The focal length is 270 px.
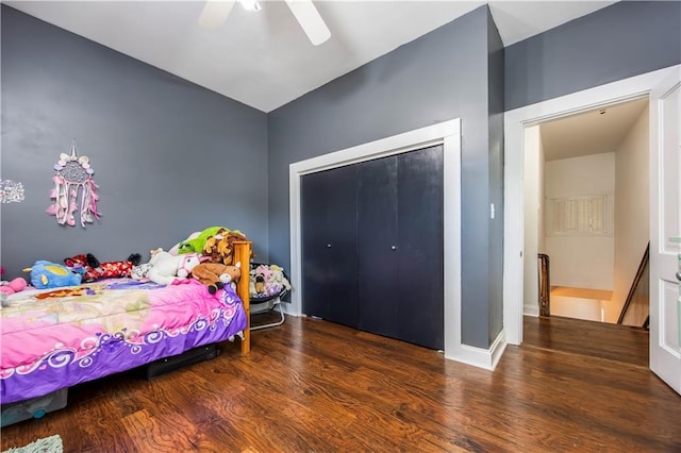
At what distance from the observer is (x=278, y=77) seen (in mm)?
2824

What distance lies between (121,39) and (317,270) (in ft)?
8.94

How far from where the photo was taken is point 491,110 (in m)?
2.01

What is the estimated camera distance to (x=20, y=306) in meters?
1.39

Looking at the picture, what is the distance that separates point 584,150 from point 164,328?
6.95 m

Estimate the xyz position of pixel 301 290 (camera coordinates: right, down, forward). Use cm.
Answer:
(-46, 76, 321)

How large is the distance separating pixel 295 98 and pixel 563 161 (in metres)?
5.88

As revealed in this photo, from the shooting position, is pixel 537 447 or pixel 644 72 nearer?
pixel 537 447

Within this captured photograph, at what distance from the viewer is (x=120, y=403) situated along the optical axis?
60.5 inches

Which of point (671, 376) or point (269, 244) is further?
point (269, 244)

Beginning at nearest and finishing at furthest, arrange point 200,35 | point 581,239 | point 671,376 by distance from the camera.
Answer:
point 671,376 → point 200,35 → point 581,239

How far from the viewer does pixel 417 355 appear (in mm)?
2113

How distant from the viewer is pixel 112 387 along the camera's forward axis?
1.71m

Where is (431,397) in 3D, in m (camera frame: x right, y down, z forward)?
(0.53, 0.99, 1.56)

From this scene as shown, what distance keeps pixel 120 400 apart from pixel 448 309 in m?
2.19

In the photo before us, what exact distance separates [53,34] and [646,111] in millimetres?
6086

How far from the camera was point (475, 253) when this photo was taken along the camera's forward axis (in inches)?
77.6

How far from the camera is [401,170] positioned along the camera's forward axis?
2383 mm

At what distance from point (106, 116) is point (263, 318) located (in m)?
2.46

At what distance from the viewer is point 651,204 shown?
185 centimetres

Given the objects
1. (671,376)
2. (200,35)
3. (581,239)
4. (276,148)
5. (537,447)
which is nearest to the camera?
(537,447)

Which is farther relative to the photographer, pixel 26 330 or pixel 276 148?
pixel 276 148

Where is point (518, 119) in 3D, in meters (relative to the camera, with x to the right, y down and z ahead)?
(1.52, -0.91, 2.30)
